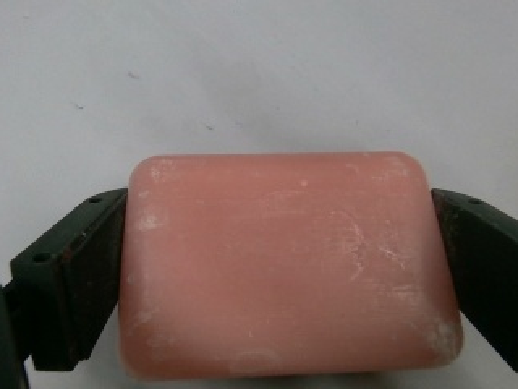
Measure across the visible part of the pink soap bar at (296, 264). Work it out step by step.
Physical size ≈ 7.3 cm
Edge pixels: (122, 268), (446, 262)
Size in pixels = √((446 − 122)² + (268 − 262)²) = 324 px
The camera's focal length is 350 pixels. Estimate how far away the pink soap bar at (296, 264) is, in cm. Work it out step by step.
Depth = focal length × physical size ÷ size in pixels = 350 × 7.3 ÷ 324 = 7.9 cm
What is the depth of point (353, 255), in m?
0.077
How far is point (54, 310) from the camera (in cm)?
6.4
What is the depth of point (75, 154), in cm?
11.9
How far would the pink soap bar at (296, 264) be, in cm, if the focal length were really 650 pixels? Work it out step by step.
Depth = focal length × physical size ÷ size in pixels = 650 × 7.3 ÷ 324 = 14.6 cm
